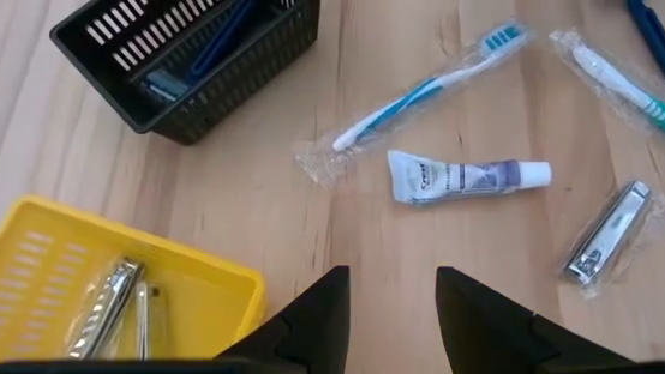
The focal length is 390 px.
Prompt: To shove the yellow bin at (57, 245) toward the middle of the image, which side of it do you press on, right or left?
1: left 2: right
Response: 1

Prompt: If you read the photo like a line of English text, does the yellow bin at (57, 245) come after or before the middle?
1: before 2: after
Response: 1

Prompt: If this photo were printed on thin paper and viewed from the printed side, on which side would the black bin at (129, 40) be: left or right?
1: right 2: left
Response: 2

